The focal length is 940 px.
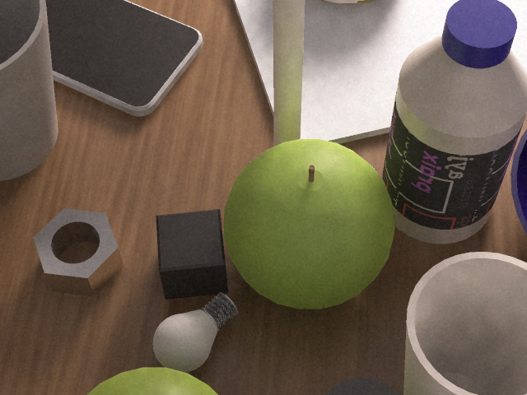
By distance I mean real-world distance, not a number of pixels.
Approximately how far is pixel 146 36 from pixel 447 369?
26.8 centimetres

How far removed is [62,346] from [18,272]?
5.0 cm

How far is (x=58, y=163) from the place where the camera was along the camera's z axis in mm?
528

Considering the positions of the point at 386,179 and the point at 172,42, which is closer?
the point at 386,179

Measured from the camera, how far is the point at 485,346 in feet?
1.400

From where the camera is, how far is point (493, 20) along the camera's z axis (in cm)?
39.9

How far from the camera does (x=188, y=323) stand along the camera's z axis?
1.456 ft

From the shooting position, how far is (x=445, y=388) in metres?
0.349

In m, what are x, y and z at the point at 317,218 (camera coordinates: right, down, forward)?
(0.024, 0.009, 0.419)

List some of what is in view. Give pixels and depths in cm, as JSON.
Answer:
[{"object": "nut", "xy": [72, 234], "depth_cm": 49.1}, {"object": "bulb", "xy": [191, 334], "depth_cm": 44.1}]

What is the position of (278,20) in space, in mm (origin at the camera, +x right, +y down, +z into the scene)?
(7, -81, 429)

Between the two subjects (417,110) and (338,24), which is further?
(338,24)

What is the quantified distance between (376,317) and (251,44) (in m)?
0.191

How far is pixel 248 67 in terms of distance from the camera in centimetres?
56.5

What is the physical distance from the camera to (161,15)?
578 millimetres

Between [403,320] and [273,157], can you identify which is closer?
[273,157]

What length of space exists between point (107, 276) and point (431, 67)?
0.642ft

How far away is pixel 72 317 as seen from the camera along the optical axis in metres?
0.476
